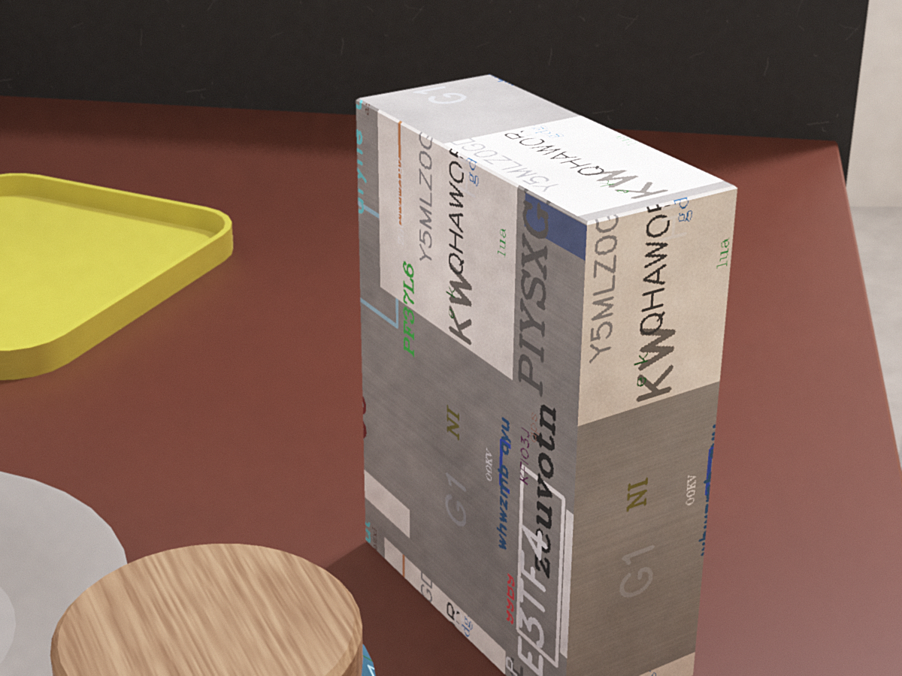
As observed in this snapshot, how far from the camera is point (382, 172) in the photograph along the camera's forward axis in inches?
23.09

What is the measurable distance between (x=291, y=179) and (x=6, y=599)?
0.496 m

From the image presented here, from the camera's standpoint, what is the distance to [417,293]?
1.919 feet

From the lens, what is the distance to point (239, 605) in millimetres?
408

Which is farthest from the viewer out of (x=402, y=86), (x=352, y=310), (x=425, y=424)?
(x=402, y=86)

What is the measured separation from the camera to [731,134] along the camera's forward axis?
116.1cm

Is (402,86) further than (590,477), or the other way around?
(402,86)

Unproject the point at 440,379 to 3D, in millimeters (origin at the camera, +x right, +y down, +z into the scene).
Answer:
(-4, 15, 585)

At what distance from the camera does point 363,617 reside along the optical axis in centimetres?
62.9

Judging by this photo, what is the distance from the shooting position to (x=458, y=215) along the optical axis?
0.546 meters

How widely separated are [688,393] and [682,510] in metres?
0.047

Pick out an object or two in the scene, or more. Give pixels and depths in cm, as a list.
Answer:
- box (540, 374): 52.4 cm

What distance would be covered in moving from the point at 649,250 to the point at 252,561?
0.163 meters

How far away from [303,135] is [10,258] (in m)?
0.282

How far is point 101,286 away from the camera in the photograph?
0.907 m

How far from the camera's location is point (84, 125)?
1.173 metres

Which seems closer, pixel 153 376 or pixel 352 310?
pixel 153 376

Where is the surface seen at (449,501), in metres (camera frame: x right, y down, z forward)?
(-0.001, 0.062, 0.602)
